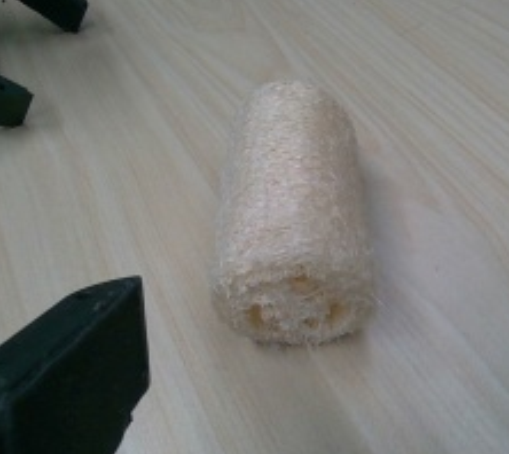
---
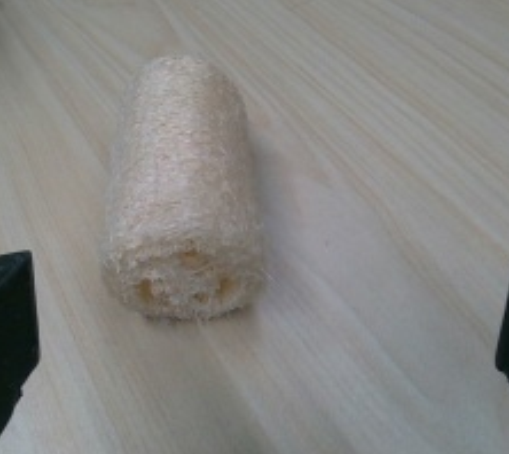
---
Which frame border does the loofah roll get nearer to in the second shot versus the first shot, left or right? left
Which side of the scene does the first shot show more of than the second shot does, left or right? left
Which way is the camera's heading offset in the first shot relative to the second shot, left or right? left
